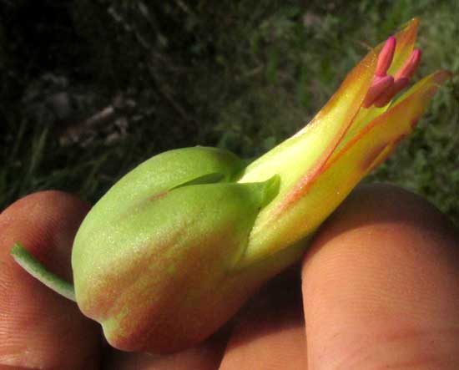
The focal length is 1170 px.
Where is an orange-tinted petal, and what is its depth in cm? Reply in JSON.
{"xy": [344, 171], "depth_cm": 12.9}
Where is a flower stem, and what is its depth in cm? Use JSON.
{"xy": [42, 272], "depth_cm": 14.4}
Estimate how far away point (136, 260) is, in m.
0.13
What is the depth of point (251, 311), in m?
0.15
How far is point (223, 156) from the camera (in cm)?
13.8
